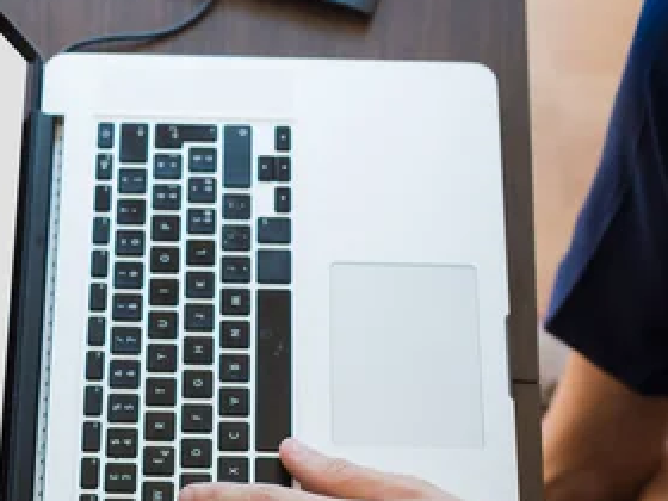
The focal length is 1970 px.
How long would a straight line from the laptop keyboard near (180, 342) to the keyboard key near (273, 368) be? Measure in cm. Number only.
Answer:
5.5
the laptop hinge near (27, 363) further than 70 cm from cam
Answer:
Yes
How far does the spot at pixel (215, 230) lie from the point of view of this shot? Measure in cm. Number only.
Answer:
112.3
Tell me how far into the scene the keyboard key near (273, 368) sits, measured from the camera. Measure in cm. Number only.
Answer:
109.3
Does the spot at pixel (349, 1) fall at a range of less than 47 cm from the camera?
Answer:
No
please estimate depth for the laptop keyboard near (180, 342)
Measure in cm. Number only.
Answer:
110.2
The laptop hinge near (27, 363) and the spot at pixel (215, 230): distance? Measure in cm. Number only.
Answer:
13.3
